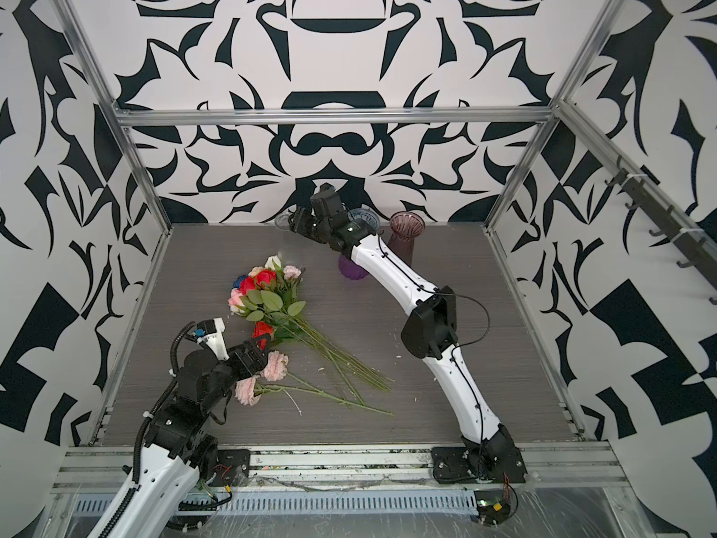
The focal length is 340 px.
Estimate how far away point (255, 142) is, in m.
1.040
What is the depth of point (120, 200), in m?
1.014
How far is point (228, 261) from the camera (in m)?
1.167
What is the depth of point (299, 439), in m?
0.800
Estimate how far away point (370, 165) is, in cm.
111.1
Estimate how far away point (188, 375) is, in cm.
57.7
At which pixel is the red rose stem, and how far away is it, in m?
(261, 328), 0.928 m
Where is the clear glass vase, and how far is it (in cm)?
(281, 222), 93.4 cm
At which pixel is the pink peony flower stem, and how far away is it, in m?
(275, 375), 0.863 m
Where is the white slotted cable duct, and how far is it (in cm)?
(440, 501), 71.8 cm
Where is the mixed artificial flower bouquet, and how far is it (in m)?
(302, 358), 0.918 m
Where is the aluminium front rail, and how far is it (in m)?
(78, 470), 0.770 m
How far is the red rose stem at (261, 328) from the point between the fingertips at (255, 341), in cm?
12.8
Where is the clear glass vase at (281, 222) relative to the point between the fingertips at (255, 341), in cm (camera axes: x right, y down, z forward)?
4.8, -29.2, 13.4
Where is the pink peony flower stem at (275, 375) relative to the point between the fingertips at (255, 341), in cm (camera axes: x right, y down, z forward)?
4.1, 10.0, 6.2
